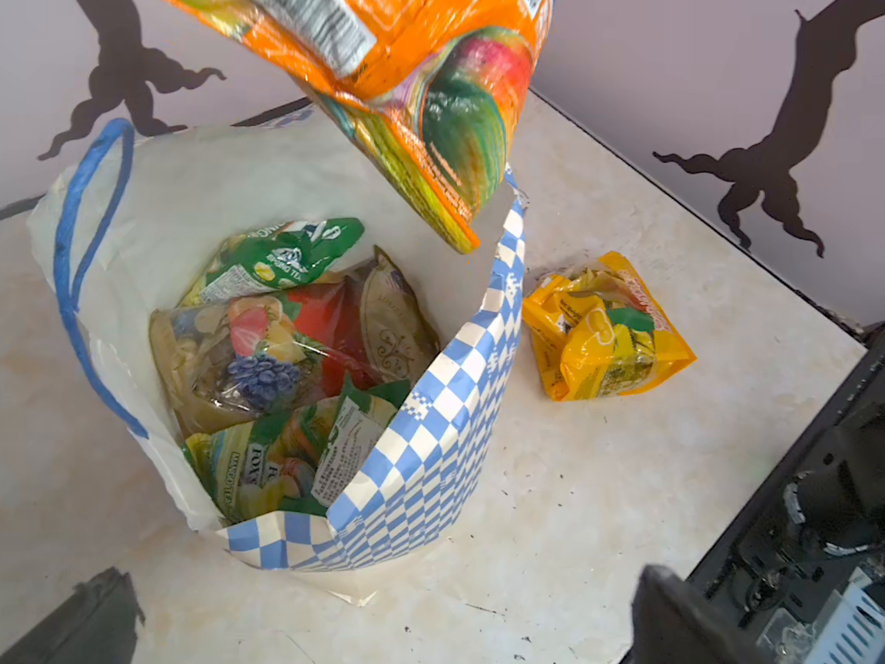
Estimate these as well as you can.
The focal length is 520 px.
(1) Sweeping a sheet leftward across the whole view, which ends up covered last: the yellow snack packet at pixel (601, 330) or the orange snack packet at pixel (376, 28)?
Solution: the orange snack packet
(2) Would the orange snack packet at pixel (376, 28) need a longer hook than the yellow snack packet at pixel (601, 330) to pull it in to the camera?
Solution: no
(3) If you faced the camera, which of your ears, left or right, would be nearer to the yellow snack packet at pixel (601, 330)?
Solution: left
(4) Treated as a south-up map, would the yellow snack packet at pixel (601, 330) lie to the north of the orange snack packet at pixel (376, 28)?
Solution: yes
(5) Were the photo printed and hung upside down on a wall, which of the yellow snack packet at pixel (601, 330) or the orange snack packet at pixel (376, 28) would be seen nearer the floor?
Solution: the orange snack packet
